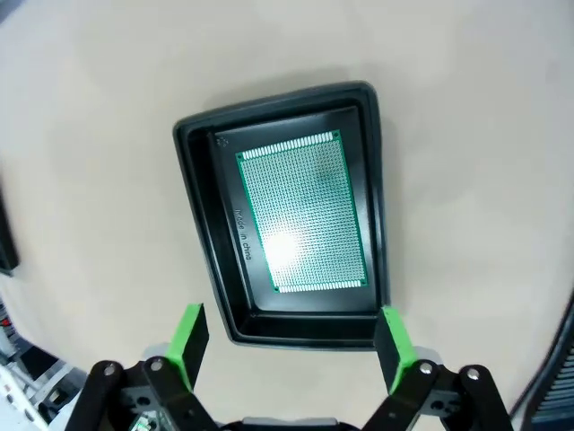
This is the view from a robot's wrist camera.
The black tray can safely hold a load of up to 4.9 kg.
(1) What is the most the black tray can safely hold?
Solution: 4.9 kg
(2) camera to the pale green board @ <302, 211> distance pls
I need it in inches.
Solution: 9.5 inches
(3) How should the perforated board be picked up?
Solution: Gently, by its edges
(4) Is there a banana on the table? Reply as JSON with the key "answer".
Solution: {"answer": "no"}
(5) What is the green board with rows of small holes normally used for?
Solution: Building and soldering electronic circuits
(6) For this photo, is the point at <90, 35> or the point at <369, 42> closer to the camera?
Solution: the point at <369, 42>
